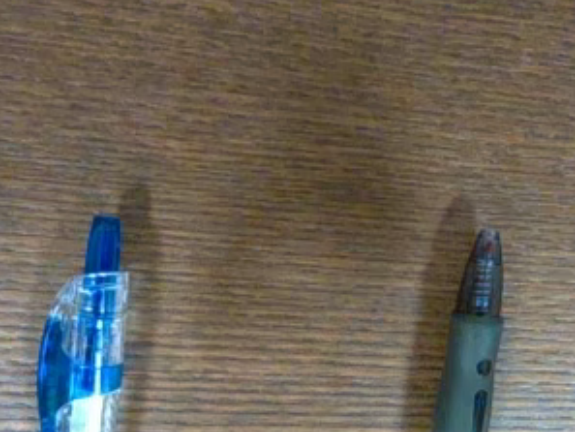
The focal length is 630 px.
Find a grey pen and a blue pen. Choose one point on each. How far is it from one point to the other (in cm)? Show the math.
Grey pen: pixel (465, 390), depth ≈ 12.6 cm
Blue pen: pixel (84, 332), depth ≈ 11.7 cm
Difference in the image plane ≈ 7.3 cm
Depth difference = 12.6 − 11.7 = 0.9 cm
Total distance = √(difference in the image plane² + depth difference²) = √(7.3² + 0.9²) = 7.4 cm
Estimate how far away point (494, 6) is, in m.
0.123
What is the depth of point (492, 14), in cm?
12.4
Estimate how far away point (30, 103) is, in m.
0.117
